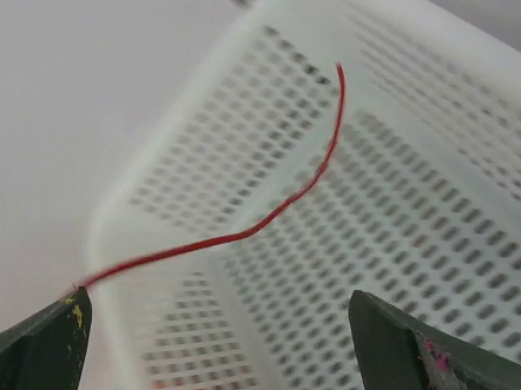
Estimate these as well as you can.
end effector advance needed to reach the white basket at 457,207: 0.114 meters
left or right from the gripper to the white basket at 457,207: right
